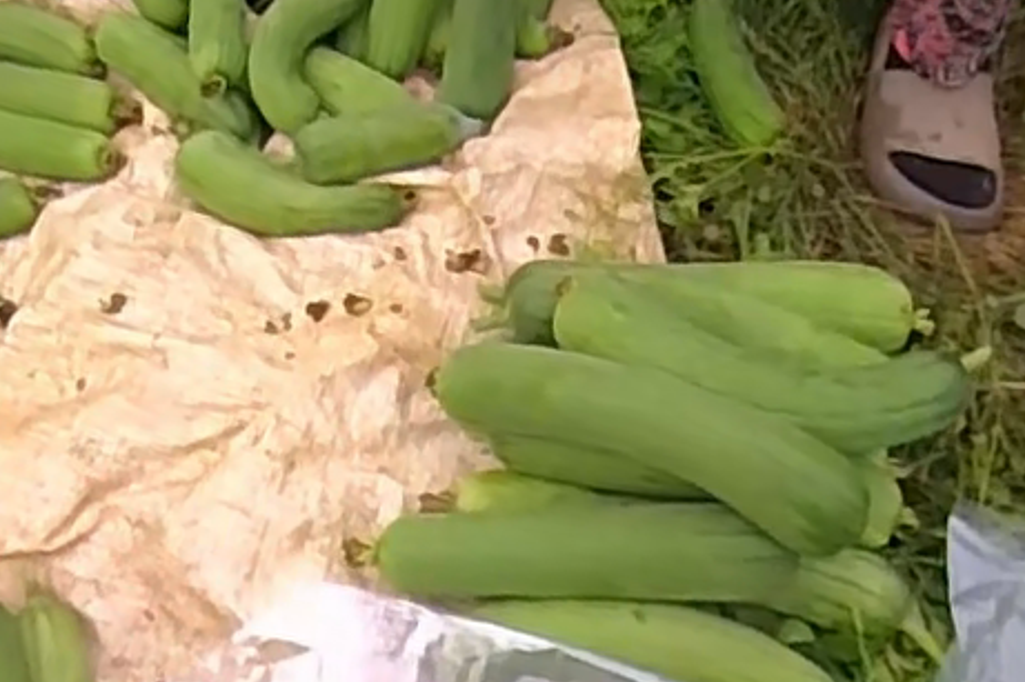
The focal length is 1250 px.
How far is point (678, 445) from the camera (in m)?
0.686
